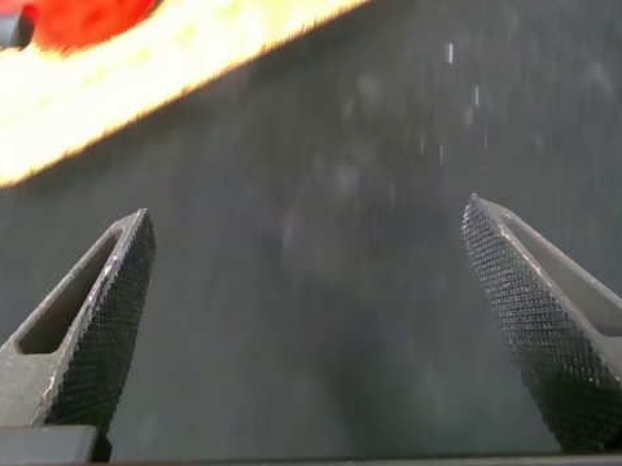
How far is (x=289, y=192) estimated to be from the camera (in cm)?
28.0

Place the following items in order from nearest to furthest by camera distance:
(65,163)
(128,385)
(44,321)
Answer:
(44,321), (128,385), (65,163)

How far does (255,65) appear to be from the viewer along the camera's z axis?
301 mm

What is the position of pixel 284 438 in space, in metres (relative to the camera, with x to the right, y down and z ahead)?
(-0.016, 0.122, 0.248)

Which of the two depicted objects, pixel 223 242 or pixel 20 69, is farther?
pixel 20 69

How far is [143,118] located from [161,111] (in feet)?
0.047

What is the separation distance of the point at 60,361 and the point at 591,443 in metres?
0.100

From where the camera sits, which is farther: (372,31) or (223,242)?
(372,31)

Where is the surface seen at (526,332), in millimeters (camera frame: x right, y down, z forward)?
(50, 23, 101)

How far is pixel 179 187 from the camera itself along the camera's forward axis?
0.905 feet

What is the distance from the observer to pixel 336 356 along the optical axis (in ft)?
0.849

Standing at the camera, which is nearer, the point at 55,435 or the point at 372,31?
the point at 55,435

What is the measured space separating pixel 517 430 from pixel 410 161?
17.6 cm

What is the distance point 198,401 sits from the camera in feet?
0.818

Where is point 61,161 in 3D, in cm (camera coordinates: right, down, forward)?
(-17.9, -5.2, 28.5)

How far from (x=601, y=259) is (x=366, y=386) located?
0.168 m

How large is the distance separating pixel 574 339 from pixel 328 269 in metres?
0.189

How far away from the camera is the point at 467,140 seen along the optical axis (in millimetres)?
291

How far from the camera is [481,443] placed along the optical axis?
9.96 inches

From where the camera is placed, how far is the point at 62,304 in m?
0.085

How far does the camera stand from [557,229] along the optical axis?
0.280 meters

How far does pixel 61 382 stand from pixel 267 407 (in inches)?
7.78

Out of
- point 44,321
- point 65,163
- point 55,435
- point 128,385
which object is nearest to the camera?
point 55,435
